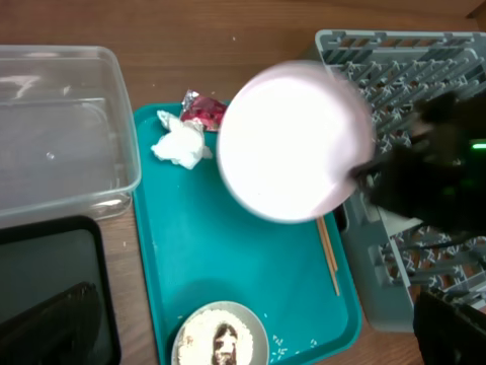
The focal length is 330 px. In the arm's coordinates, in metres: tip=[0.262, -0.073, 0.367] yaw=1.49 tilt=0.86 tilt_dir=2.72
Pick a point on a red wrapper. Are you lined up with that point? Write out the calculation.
Red wrapper: at (203, 107)
Where the gripper would land if lowered vertically: (152, 297)
Offset right in the image ~ 0.042 m
Offset up in the image ~ 0.272 m
Image right, in the arm's axes = (cos(yaw), sin(yaw)) = (cos(1.49), sin(1.49)) = (0.081, 0.997)
Image up, in the arm's axes = (-sin(yaw), cos(yaw)) = (-0.997, 0.081)
Move = offset right * image right + offset up * image up = 0.042 * (0.081, 0.997) + 0.272 * (-0.997, 0.081) = (-0.268, 0.064) m
Goal = tip + move = (0.262, -0.073) + (-0.268, 0.064) = (-0.006, -0.009) m
Length of the move = sqrt((-0.268)**2 + 0.064**2) = 0.276 m
Lined up (within 0.02 m)? 0.276 >= 0.02, so no
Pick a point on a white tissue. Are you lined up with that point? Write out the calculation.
White tissue: at (180, 147)
Where the gripper would land if lowered vertically: (152, 297)
Offset right in the image ~ 0.016 m
Offset up in the image ~ 0.204 m
Image right, in the arm's axes = (cos(yaw), sin(yaw)) = (cos(1.49), sin(1.49)) = (0.081, 0.997)
Image up, in the arm's axes = (-sin(yaw), cos(yaw)) = (-0.997, 0.081)
Move = offset right * image right + offset up * image up = 0.016 * (0.081, 0.997) + 0.204 * (-0.997, 0.081) = (-0.202, 0.032) m
Goal = tip + move = (0.262, -0.073) + (-0.202, 0.032) = (0.060, -0.041) m
Length of the move = sqrt((-0.202)**2 + 0.032**2) = 0.205 m
Lined up (within 0.02 m)? 0.205 >= 0.02, so no
